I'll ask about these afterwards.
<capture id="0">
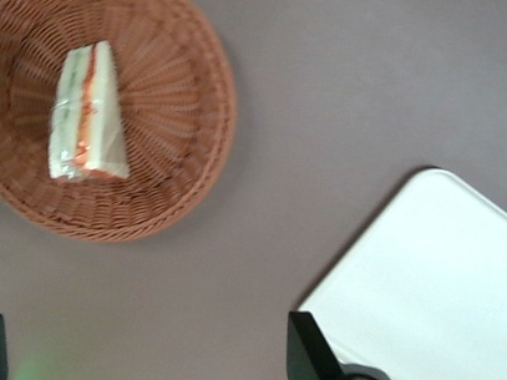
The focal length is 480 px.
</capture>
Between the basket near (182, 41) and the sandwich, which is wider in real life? The basket
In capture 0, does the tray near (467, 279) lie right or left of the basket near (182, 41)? Right
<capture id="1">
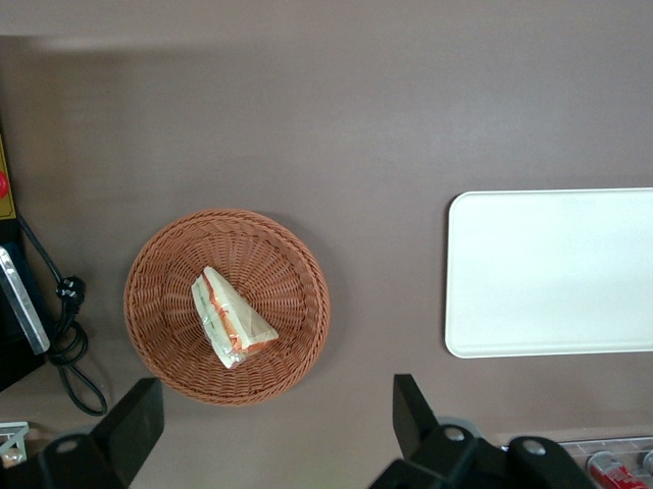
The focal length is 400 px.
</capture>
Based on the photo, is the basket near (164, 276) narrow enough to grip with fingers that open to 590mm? Yes
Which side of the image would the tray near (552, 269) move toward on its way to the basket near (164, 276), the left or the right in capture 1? Left
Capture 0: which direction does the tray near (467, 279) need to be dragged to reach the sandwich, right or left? Left
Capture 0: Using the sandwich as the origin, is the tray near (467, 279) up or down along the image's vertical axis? Down
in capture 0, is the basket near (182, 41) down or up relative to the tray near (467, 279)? Up
